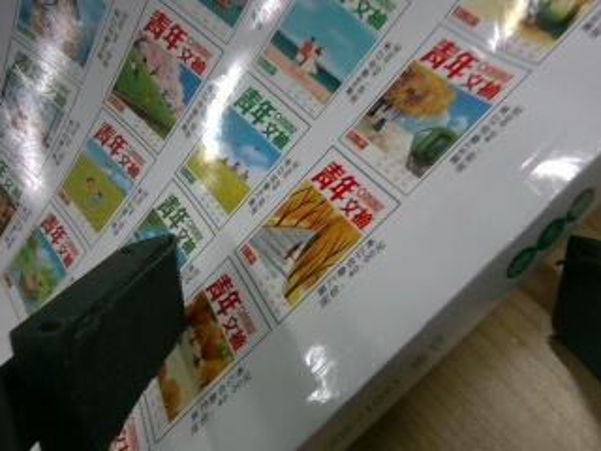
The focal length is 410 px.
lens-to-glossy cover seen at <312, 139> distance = 4.0 inches
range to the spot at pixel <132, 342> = 2.8 inches
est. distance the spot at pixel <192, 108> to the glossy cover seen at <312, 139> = 1.8 inches
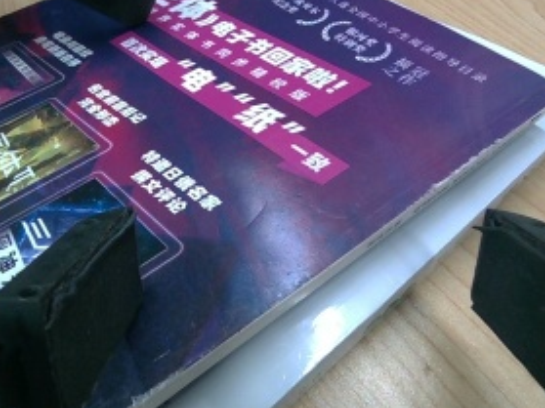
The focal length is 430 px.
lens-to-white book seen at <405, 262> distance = 4.6 inches
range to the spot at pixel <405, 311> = 4.9 inches
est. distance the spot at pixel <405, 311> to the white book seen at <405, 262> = 0.7 inches
